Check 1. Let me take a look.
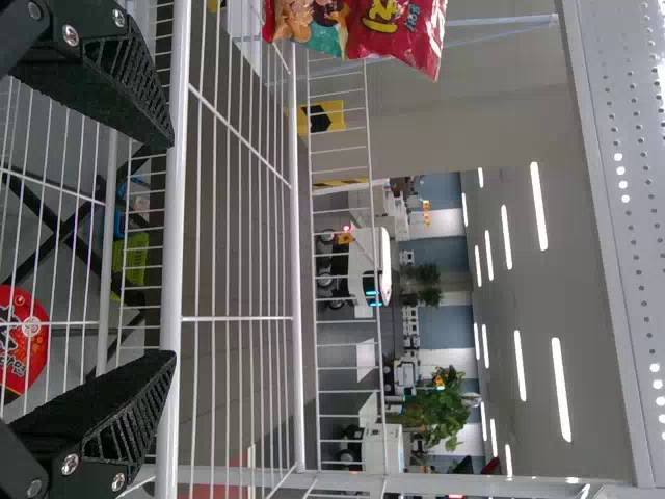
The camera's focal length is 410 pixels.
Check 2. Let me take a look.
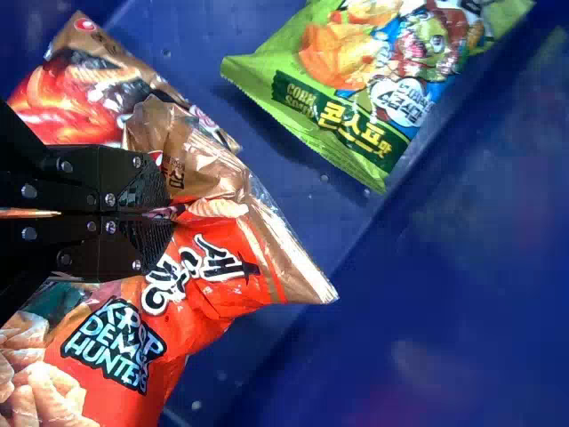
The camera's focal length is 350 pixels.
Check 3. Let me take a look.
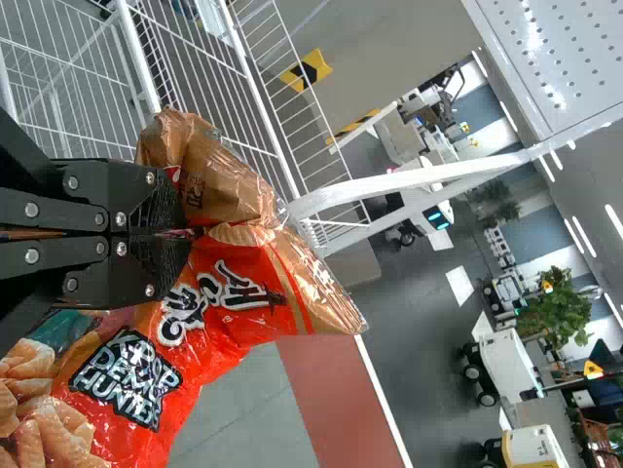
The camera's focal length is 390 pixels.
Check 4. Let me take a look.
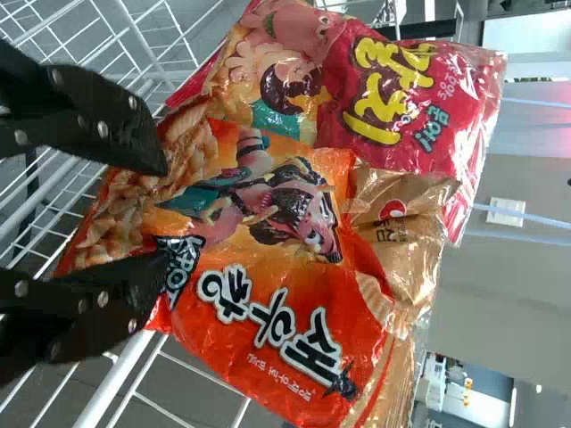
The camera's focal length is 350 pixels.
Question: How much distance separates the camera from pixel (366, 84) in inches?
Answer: about 8.5 inches

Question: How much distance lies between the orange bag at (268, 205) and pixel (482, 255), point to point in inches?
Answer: about 50.9 inches

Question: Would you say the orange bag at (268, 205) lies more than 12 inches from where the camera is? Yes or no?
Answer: no

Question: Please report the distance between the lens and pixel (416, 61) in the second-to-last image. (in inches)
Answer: about 79.6 inches

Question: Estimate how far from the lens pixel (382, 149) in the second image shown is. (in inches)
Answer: about 11.0 inches

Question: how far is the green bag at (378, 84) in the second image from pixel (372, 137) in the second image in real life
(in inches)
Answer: about 1.7 inches

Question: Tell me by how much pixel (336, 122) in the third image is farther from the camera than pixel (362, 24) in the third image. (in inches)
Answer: about 26.7 inches

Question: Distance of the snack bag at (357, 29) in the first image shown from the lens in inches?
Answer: about 19.1 inches

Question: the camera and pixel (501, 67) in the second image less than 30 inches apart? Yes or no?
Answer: yes

